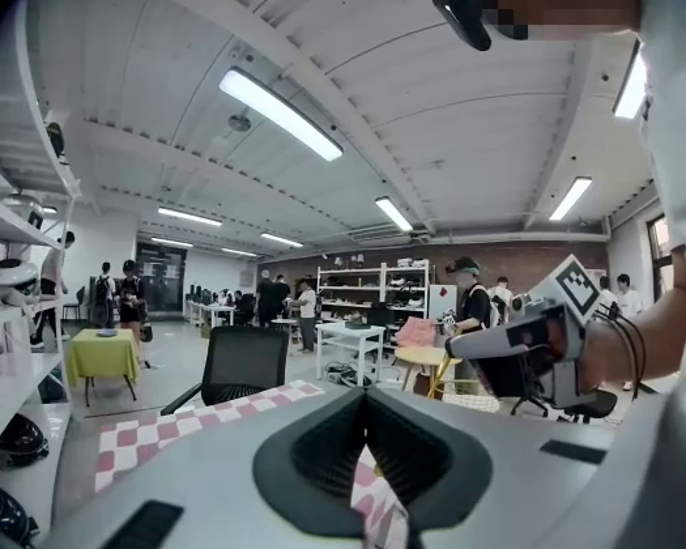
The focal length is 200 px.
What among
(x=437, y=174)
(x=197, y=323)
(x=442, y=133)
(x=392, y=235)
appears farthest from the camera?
(x=197, y=323)

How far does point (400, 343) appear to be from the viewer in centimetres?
322.4

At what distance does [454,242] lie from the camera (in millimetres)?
3835

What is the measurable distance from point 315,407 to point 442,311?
3970 mm

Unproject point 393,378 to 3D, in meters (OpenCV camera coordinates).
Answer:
(0.735, 1.514, 2.582)

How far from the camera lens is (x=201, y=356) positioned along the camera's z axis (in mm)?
3054

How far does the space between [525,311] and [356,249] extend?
4885 mm

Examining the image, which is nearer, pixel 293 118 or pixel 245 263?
pixel 293 118

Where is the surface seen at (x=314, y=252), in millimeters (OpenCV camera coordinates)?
(-778, -588, 5339)

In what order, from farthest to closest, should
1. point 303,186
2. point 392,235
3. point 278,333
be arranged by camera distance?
point 392,235 → point 303,186 → point 278,333

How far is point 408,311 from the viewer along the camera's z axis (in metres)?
4.17

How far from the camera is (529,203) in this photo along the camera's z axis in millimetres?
2469

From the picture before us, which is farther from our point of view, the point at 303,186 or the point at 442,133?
the point at 303,186

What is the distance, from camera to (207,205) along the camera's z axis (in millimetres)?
3650

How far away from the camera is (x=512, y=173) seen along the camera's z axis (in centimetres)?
196.5

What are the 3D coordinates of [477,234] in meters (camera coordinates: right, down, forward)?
(2.744, -0.873, 3.545)

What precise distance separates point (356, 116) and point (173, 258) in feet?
20.05

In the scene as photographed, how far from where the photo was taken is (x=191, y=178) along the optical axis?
247.9cm

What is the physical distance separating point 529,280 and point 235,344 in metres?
4.75

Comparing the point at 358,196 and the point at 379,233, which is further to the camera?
the point at 379,233

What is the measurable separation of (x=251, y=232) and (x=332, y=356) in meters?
3.85

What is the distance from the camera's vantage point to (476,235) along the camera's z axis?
3535mm

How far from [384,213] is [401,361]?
9.639 ft
